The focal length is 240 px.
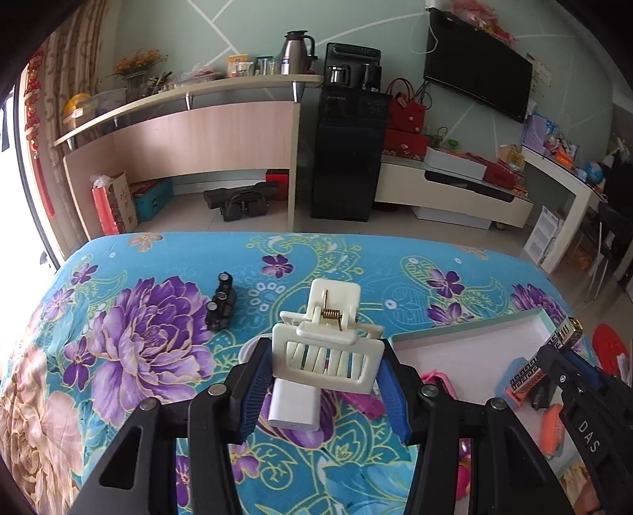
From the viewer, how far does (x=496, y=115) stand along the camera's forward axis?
1.150 metres

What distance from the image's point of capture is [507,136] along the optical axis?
1.246 metres

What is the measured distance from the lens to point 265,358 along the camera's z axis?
3.98 inches

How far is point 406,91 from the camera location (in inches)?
42.22

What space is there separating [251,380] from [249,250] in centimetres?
28.9

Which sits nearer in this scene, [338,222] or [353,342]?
[353,342]

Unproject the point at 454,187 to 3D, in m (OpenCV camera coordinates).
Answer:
(0.786, -0.538, 1.202)

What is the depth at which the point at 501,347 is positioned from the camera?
25.1cm

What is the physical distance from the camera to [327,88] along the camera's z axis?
32.72 inches

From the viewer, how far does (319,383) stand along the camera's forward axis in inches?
4.26

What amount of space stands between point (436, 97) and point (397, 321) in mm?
1624

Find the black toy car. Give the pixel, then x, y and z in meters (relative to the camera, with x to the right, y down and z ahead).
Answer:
(220, 305), at (-0.108, 0.028, 0.245)

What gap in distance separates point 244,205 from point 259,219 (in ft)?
0.352

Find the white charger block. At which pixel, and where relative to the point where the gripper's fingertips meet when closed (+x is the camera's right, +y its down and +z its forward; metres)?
(295,406), offset (-0.021, 0.071, 0.051)

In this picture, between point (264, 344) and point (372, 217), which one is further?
point (372, 217)

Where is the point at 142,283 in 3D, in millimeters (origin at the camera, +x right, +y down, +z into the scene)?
(-262, 5, 287)

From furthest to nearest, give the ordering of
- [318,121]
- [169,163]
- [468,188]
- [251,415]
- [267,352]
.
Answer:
[468,188]
[169,163]
[318,121]
[267,352]
[251,415]

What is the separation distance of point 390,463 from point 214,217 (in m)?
1.354

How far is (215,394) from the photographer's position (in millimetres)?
72
